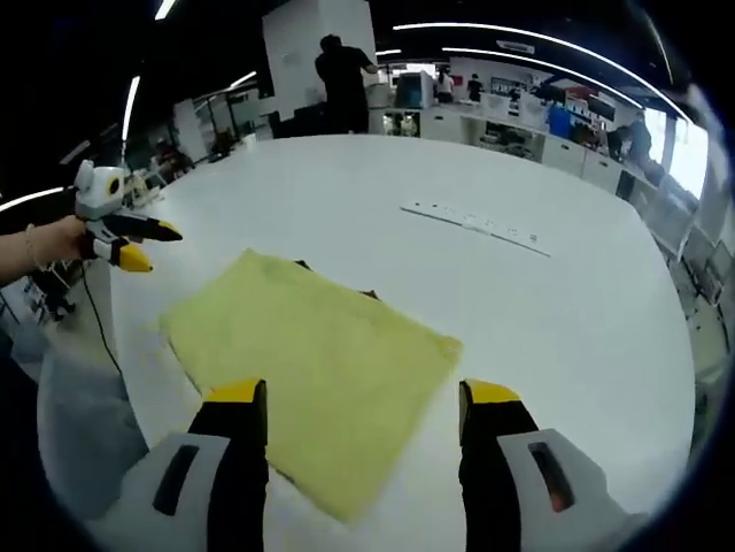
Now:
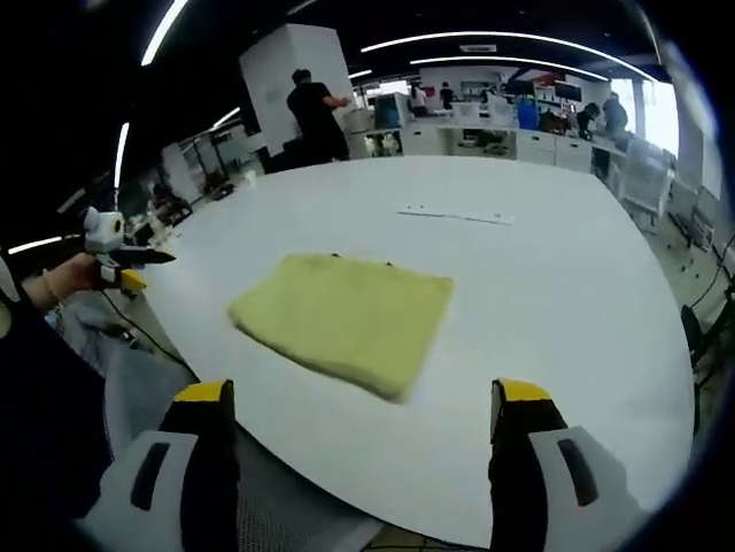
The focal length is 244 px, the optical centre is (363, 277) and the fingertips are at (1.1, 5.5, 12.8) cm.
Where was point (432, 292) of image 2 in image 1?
[425, 360]
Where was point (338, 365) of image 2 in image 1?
[278, 448]
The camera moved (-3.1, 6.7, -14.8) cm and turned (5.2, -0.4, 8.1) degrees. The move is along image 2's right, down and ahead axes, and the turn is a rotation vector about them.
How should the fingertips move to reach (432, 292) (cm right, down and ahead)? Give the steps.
Same point in image 1: (425, 360)
Lens distortion: small
With the camera's turn undone = (425, 360) rotated by (-5.2, 0.4, -8.1) degrees = (442, 375)
Shift in y = 375 - 292 = 83 px
Pixels from centre = 375 - 277 = 98 px
Depth = (focal length × move down - pixels from centre × move ahead) / shift = (244 × 6.7 - 98 × (-14.8)) / 83 = (1634.8 - (-1450.4)) / 83 = 3085.2 / 83 = 37.2 cm
Right of the camera ≈ 10.9 cm
Down from the camera ≈ 2.4 cm
From the fingertips = (right, down, depth) - fingertips = (10.9, 2.4, 37.2) - (1.1, 5.5, 12.8) = (9.8, -3.1, 24.4) cm
If I closed now, would that point be between the fingertips? no
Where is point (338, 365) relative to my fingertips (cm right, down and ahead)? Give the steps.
Same point in image 1: (278, 448)
Lens distortion: too large to triangulate
Estimated depth ≈ 30.4 cm
Right of the camera ≈ -3.3 cm
Down from the camera ≈ 11.5 cm
From the fingertips = (right, down, depth) - fingertips = (-3.3, 11.5, 30.4) - (1.1, 5.5, 12.8) = (-4.4, 6.0, 17.6) cm
If I closed now, would that point be between the fingertips? no
